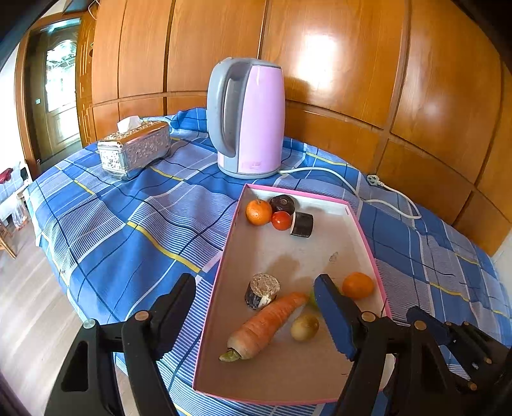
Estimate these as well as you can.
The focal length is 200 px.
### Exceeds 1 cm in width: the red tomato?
yes

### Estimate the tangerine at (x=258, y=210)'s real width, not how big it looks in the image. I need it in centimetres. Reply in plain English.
The tangerine at (x=258, y=210): about 4 cm.

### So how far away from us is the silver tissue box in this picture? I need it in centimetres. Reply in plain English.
The depth is 33 cm.

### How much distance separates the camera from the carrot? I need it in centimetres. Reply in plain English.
That's 14 cm.

